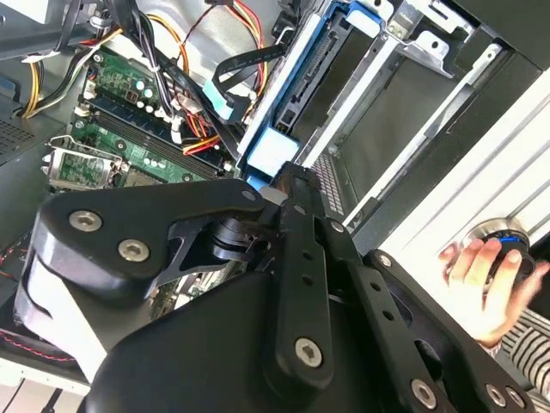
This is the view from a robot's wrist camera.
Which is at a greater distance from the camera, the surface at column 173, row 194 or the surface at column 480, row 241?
The surface at column 480, row 241

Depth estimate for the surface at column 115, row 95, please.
32.3 cm

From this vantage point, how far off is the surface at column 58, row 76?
32.5 cm

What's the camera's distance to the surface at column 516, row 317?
42.7 cm

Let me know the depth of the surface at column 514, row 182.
38.3 cm

